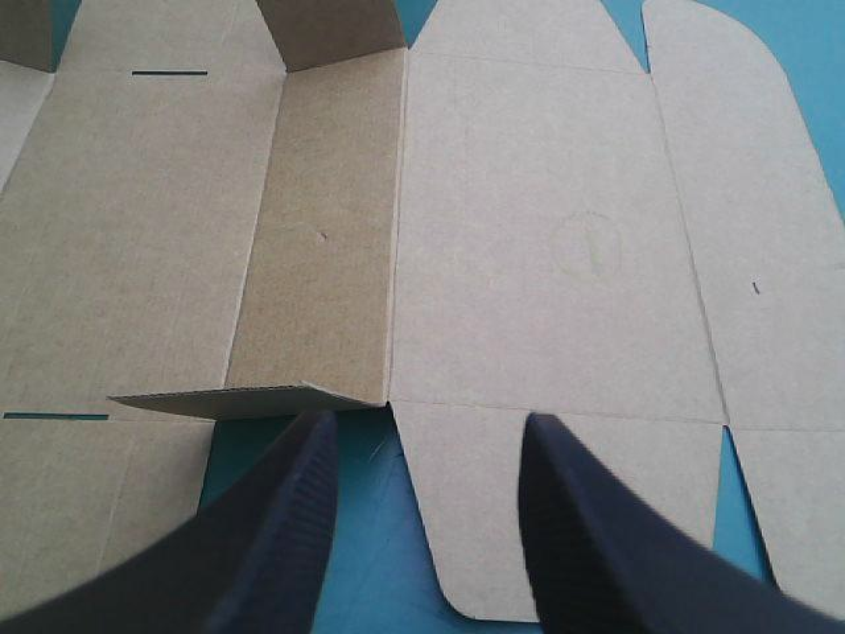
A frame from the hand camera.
the brown box located at (530, 266) lateral side: Right
required lateral move for the teal-green cover located at (375, 527): Left
the brown box located at (530, 266) depth: 40.9 cm
